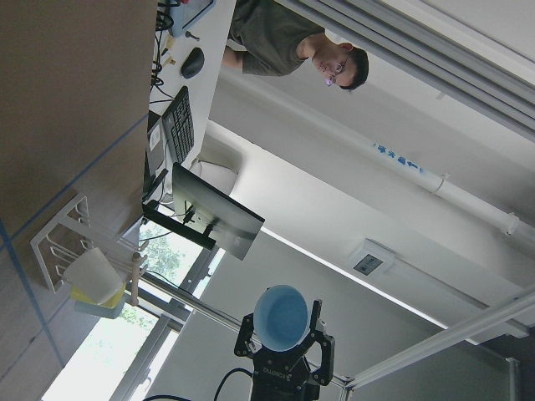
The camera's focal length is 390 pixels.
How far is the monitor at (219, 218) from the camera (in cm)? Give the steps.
Actual size: about 31.6 cm
Edges: (172, 188), (253, 240)
Size in the image = sqrt((253 - 172)^2 + (240 - 188)^2) = 96 px
Distance from the camera = focal length * actual size / size in the image = 390 * 31.6 / 96 = 128.4 cm
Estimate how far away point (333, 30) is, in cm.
57.4
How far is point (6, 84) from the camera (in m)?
0.460
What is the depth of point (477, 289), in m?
2.657
